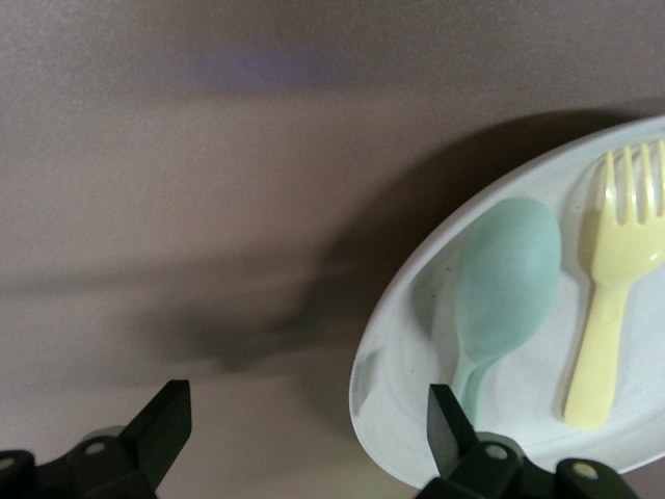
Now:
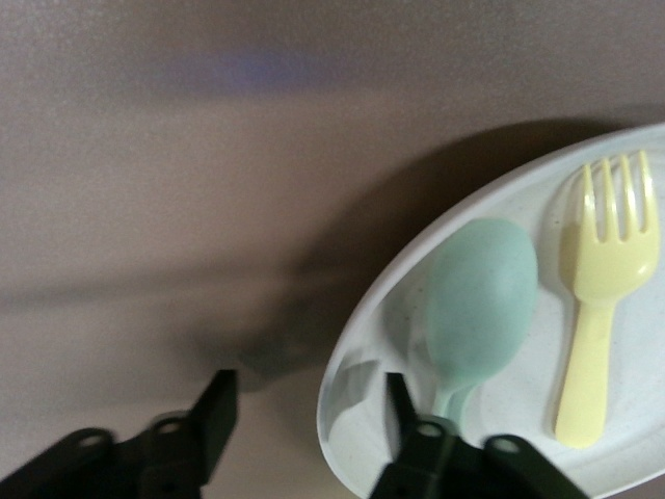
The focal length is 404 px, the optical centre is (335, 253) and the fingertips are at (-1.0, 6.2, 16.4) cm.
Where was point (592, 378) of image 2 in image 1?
[603, 361]
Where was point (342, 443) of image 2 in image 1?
[368, 416]
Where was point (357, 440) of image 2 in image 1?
[380, 412]
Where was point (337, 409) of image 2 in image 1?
[367, 386]
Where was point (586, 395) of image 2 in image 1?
[596, 377]
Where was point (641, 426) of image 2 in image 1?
[646, 410]
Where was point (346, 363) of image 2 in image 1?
[375, 341]
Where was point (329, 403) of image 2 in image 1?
[360, 381]
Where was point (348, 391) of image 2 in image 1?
[376, 368]
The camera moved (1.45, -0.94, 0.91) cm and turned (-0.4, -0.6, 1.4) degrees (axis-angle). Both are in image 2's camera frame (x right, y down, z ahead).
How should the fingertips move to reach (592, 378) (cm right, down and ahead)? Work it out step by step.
Match in image 1: (603, 361)
Lens distortion: small
With the camera's turn undone = (603, 361) rotated by (0.4, 0.6, -1.4) degrees = (611, 352)
Shift in y = 352 - 378 = -26 px
Pixels from centre = 352 - 253 = 99 px
Depth = (focal length · move down - pixels from centre · move ahead) / shift = (404 · (-0.94) - 99 · 0.91) / (-26) = (-379.76 - 90.09) / (-26) = -469.85 / (-26) = 18.1 cm
Right of the camera ≈ 11.7 cm
Down from the camera ≈ 5.7 cm
From the fingertips = (right, down, depth) - fingertips = (11.7, 5.7, 18.1) - (-1.0, 6.2, 16.4) = (12.7, -0.5, 1.7) cm
Between the fingers? no
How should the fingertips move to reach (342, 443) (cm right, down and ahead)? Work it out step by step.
Match in image 1: (368, 416)
Lens distortion: small
With the camera's turn undone = (368, 416) rotated by (0.4, 0.6, -1.4) degrees = (376, 412)
Shift in x = 376 - 342 = 34 px
Pixels from centre = 376 - 335 = 41 px
Depth = (focal length · move right - pixels from centre · move ahead) / shift = (404 · 1.45 - 41 · 0.91) / 34 = (585.8 - 37.31) / 34 = 548.49 / 34 = 16.1 cm
Right of the camera = (x - centre x) · depth / focal length = (342 - 335) · 16.1 / 404 = 0.3 cm
Down from the camera = (y - centre y) · depth / focal length = (443 - 253) · 16.1 / 404 = 7.6 cm
From the fingertips = (right, down, depth) - fingertips = (0.3, 7.6, 16.1) - (-1.0, 6.2, 16.4) = (1.3, 1.4, -0.3) cm
Between the fingers? maybe
